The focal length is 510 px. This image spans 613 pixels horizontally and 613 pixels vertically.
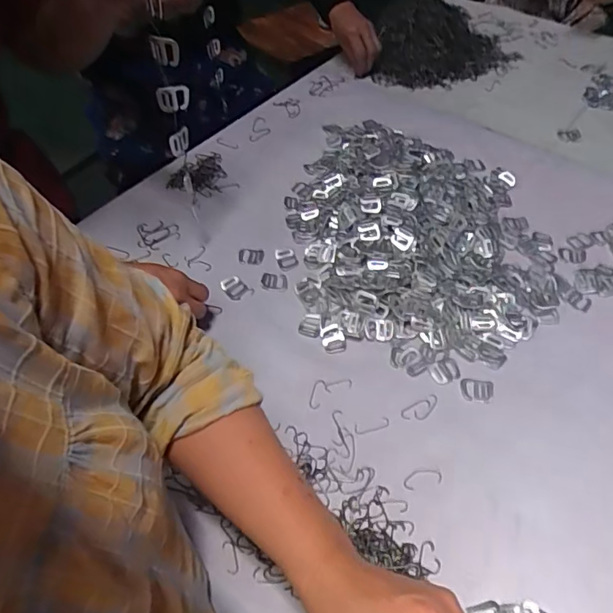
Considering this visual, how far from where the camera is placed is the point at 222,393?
360mm

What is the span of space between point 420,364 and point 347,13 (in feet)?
2.165

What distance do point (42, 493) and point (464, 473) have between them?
0.379 meters

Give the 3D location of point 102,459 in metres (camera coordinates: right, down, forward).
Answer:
(-0.108, 0.081, 0.270)

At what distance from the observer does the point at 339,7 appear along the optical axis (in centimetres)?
88.4

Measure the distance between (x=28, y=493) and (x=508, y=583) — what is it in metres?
0.385

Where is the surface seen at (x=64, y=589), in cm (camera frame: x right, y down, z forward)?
(-11.2, 13.1, 23.7)

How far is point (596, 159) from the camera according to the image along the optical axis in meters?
0.781

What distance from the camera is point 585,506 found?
467 millimetres

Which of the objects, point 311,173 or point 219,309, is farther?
point 311,173

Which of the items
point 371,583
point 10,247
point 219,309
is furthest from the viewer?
point 219,309

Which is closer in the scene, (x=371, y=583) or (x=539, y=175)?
(x=371, y=583)

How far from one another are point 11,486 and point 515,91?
0.971m

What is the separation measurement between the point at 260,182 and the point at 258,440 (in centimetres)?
48.9

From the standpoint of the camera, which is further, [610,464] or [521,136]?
[521,136]

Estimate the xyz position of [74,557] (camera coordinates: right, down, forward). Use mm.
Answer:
(-111, 120, 244)

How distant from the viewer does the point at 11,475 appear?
0.225 m

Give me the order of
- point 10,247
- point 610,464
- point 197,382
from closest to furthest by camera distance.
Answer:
point 10,247 → point 197,382 → point 610,464

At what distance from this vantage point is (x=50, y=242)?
25.9 cm

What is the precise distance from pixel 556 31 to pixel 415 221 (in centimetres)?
70.8

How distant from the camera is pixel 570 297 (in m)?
0.616

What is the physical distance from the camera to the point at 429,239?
0.647 meters

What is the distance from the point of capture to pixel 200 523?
1.517 ft
